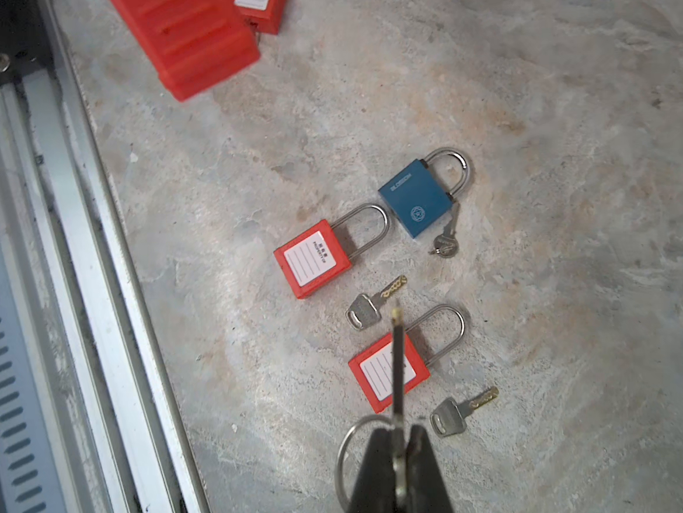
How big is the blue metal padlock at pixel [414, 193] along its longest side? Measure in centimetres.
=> 7.0
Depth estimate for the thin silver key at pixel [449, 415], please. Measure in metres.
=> 0.285
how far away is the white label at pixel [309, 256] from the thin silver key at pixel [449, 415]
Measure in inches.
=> 5.8
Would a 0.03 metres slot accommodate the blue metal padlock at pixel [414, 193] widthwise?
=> nope
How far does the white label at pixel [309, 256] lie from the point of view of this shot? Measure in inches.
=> 11.3
